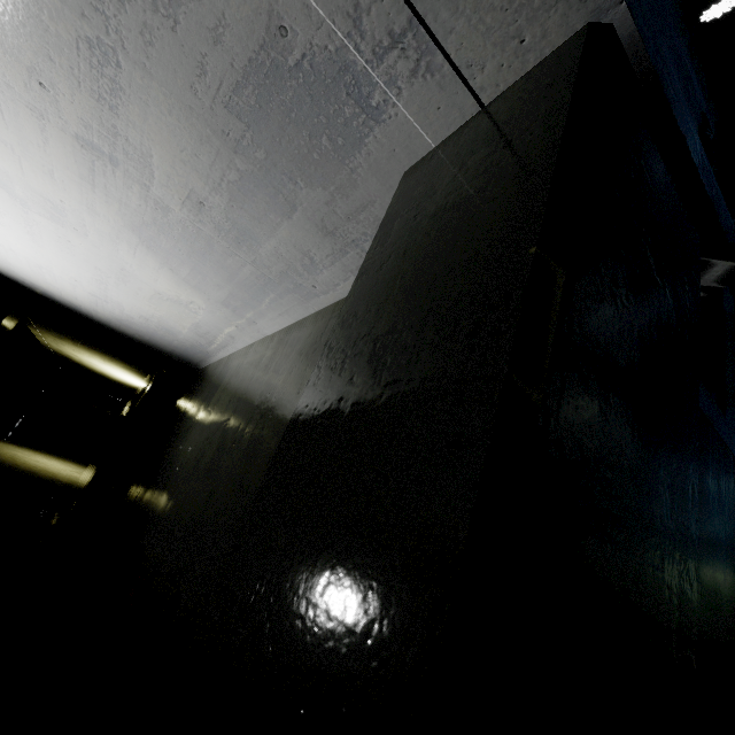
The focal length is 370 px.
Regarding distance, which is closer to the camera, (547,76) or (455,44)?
(547,76)

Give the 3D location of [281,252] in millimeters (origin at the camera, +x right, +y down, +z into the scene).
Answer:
(-686, -925, 2945)

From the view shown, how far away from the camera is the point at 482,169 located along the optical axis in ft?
4.04

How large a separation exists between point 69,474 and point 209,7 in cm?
1404

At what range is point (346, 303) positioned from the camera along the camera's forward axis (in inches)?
61.8

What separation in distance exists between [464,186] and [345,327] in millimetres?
655

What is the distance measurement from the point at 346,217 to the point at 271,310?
6.24 ft

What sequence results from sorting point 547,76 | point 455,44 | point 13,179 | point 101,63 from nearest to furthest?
point 547,76, point 455,44, point 101,63, point 13,179

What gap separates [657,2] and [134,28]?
4608mm

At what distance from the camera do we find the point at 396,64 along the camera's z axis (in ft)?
4.90

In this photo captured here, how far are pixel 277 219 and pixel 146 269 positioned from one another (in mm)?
2456

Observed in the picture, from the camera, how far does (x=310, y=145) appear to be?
1.97 meters

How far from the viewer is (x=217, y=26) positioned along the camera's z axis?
161 cm

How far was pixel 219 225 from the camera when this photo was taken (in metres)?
2.92

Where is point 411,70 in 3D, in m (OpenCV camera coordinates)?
(0.18, -1.21, 1.49)

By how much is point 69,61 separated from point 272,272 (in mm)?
1708

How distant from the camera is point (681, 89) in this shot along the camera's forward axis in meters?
3.66

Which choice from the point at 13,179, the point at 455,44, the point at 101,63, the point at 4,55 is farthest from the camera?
the point at 13,179

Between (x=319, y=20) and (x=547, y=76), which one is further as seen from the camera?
(x=319, y=20)

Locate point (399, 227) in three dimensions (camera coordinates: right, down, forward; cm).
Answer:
(13, -59, 155)

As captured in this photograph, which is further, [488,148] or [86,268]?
[86,268]

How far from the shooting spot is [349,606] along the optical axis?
0.71 m

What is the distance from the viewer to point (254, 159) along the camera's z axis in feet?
7.20
